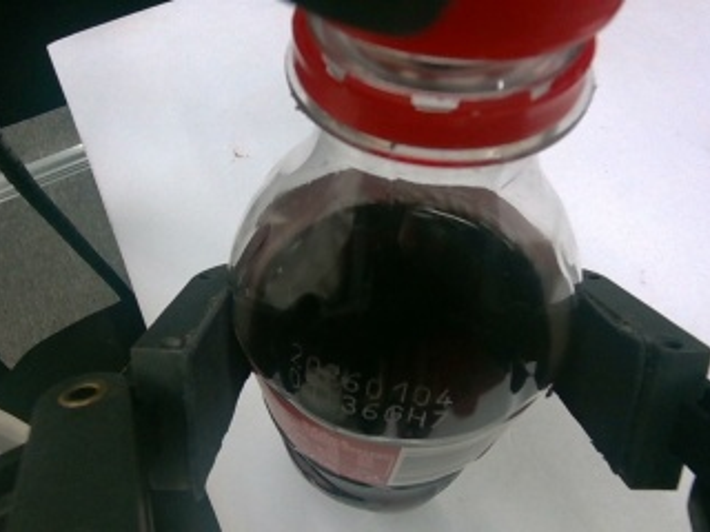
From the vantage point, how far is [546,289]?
0.259ft

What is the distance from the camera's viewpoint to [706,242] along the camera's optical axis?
0.235m

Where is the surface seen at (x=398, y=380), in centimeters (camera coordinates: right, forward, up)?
(0.7, 7.5, -1.8)

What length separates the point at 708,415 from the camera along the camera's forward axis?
6.9cm

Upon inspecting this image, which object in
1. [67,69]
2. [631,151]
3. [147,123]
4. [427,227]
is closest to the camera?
[427,227]

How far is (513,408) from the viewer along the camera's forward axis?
83 mm

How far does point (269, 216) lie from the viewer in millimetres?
80

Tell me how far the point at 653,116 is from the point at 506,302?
10.83 inches

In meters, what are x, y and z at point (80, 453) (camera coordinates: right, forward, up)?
(-0.032, 0.055, -0.022)

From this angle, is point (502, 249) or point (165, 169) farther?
point (165, 169)

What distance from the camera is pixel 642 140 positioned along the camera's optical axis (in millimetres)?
273

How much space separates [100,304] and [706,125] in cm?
90.7

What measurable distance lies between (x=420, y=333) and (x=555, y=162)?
0.231 meters

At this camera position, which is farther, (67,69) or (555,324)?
(67,69)

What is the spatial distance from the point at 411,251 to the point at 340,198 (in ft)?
0.042

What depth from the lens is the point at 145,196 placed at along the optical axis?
0.279 meters

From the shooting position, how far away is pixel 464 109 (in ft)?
0.172

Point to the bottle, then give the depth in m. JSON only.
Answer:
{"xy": [402, 322], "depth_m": 0.072}
